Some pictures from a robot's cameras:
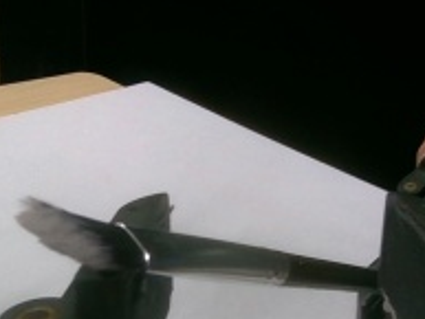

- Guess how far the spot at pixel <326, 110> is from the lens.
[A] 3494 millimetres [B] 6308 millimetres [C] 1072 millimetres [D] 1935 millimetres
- [C] 1072 millimetres
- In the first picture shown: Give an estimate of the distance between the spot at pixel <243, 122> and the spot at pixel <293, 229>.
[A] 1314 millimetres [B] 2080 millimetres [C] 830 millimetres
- [C] 830 millimetres
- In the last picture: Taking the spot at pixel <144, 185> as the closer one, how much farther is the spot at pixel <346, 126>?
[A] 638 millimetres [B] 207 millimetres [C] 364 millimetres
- [A] 638 millimetres
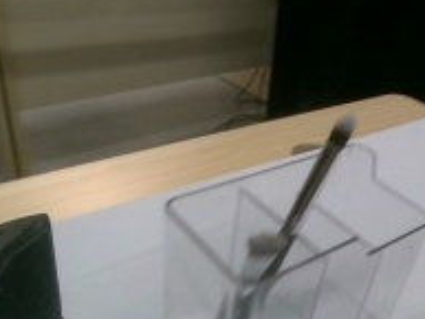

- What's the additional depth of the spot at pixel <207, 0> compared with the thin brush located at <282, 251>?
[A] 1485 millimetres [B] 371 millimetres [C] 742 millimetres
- [A] 1485 millimetres
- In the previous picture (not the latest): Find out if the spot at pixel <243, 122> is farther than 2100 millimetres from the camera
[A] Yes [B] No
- [B] No
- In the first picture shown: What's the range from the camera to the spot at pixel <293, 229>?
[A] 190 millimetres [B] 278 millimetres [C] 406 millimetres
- [C] 406 millimetres
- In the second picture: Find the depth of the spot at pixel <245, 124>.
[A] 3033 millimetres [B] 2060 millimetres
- [B] 2060 millimetres
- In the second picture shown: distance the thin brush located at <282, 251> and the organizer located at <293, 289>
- 17 millimetres
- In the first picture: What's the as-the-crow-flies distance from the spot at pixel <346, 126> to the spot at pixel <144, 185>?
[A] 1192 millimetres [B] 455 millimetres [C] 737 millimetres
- [C] 737 millimetres
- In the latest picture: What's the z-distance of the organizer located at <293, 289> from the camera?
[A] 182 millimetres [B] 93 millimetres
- [A] 182 millimetres
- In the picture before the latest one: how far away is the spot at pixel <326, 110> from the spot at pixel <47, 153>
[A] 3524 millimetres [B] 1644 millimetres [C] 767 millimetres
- [C] 767 millimetres
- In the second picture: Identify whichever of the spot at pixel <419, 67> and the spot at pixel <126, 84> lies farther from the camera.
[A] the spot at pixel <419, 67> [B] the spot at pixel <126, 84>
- [B] the spot at pixel <126, 84>
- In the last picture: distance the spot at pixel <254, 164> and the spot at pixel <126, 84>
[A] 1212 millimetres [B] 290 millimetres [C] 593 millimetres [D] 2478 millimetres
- [A] 1212 millimetres
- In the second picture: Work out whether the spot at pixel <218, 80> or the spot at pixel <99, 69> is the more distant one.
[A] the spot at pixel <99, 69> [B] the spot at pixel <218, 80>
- [B] the spot at pixel <218, 80>
